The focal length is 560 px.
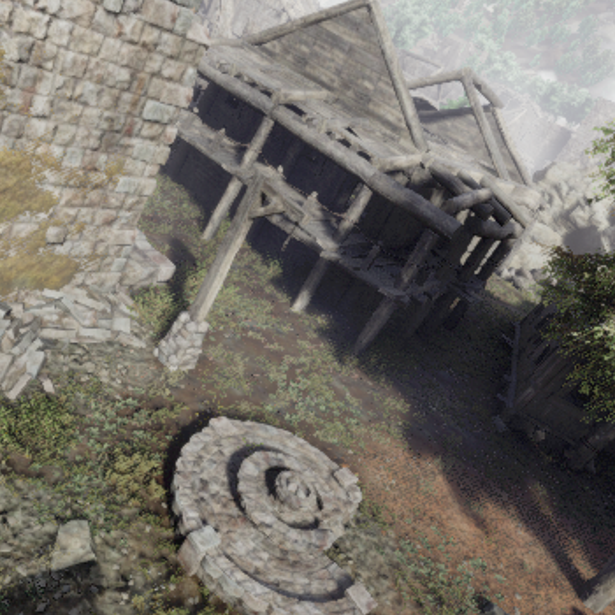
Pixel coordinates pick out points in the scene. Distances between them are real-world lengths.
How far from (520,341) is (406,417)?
388 inches

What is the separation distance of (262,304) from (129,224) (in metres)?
5.79

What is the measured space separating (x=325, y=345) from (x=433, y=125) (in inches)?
788

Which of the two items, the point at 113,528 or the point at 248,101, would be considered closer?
the point at 113,528

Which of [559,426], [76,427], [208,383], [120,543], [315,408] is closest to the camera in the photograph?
[120,543]

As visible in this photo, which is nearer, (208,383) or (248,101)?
(208,383)

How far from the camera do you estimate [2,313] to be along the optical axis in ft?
35.0

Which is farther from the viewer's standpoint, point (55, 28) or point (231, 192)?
point (231, 192)

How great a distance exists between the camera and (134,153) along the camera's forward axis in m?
11.4

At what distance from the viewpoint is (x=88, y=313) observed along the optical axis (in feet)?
40.3

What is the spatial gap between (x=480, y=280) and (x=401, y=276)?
6867 millimetres

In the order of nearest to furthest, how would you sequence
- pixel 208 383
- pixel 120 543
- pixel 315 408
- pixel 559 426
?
pixel 120 543
pixel 208 383
pixel 315 408
pixel 559 426

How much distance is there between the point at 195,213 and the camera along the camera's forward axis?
21.1 m

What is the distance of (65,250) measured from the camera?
11.6 meters

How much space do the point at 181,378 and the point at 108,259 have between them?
331 centimetres

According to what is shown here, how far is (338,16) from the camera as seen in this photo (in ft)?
63.4

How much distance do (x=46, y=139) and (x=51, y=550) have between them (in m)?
6.92

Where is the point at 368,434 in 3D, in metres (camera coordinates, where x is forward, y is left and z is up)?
(13.87, -1.41, -3.13)

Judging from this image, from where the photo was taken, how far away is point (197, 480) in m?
9.47

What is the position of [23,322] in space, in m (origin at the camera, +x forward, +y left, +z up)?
(11.05, 5.89, -0.32)

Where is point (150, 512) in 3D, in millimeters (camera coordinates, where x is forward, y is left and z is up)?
(8967, 2621, -3392)

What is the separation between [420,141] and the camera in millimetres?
18097

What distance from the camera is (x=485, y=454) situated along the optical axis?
1559 centimetres
